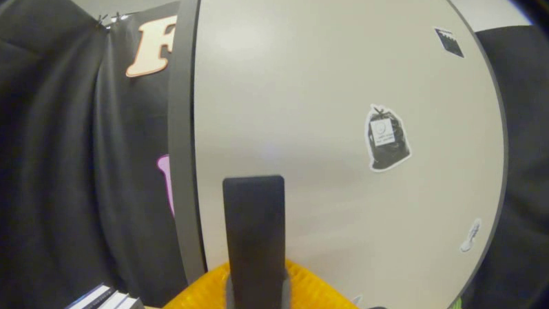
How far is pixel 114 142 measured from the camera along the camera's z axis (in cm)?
60.3

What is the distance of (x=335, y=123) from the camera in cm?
14.8

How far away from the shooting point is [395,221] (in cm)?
15.2

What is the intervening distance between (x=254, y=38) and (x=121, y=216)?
748 mm

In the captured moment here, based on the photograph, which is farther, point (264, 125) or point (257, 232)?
point (264, 125)

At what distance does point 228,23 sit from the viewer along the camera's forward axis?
146 millimetres

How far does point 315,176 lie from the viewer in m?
0.147

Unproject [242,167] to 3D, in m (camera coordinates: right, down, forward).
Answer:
(-0.020, 0.010, 0.141)

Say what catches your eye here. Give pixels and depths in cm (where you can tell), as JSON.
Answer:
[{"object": "dark bag-shaped sticker", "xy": [387, 138], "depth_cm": 15.1}, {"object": "shoe cabinet door", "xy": [322, 122], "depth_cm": 14.7}, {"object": "black cloth wall", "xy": [40, 143]}]

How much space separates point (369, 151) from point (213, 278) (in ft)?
0.457

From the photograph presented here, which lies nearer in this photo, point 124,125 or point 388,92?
point 388,92

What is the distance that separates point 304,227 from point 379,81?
136 millimetres

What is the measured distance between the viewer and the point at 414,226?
15.3cm

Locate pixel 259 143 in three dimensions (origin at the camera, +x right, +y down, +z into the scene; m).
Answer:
(-0.010, -0.008, 0.143)

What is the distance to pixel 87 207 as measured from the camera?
0.554 metres

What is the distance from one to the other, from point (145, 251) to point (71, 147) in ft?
1.553

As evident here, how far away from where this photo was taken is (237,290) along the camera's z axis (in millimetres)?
106

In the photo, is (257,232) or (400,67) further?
(400,67)
